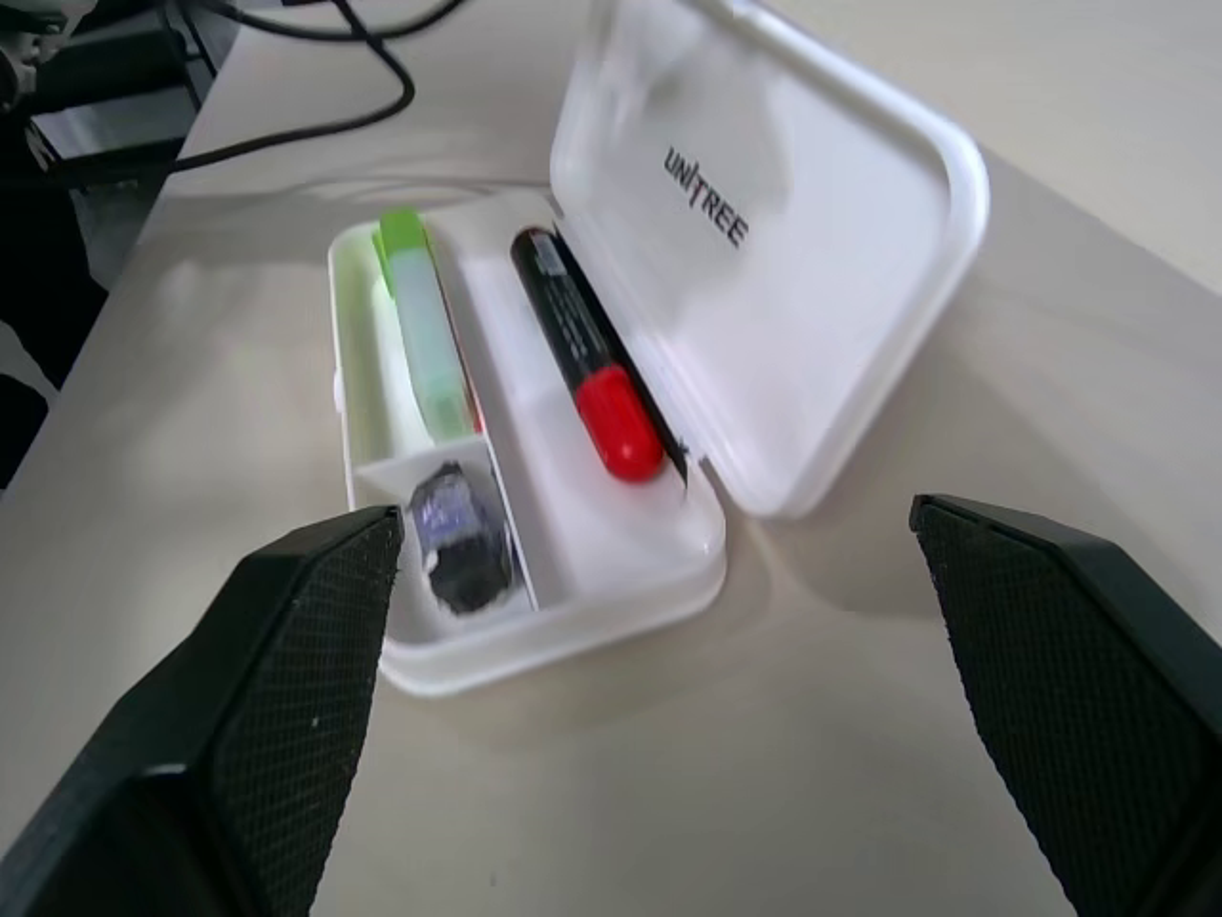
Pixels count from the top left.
**Question:** To pick up the small dark block, how wide is it across?
(A) 0.4 inches (B) 0.9 inches
**Answer:** B

